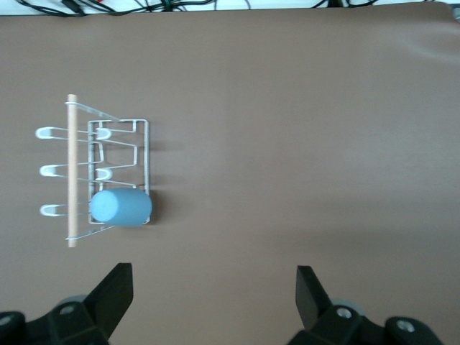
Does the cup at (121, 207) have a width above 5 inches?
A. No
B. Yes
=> A.
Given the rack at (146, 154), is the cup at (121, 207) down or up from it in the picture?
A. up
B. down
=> B.
